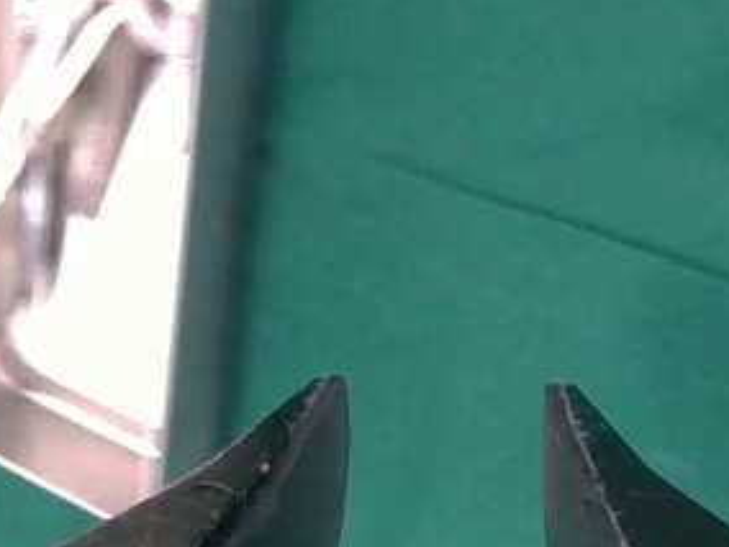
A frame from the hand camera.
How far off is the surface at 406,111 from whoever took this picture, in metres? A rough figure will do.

0.23 m, roughly.

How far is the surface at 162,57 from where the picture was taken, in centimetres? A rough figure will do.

That's 26 cm.

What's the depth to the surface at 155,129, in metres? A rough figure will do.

Its depth is about 0.27 m.

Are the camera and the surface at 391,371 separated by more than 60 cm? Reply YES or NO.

NO

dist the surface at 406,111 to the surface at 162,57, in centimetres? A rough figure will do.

My estimate is 7 cm.

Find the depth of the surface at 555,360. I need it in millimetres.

Close to 236 mm.

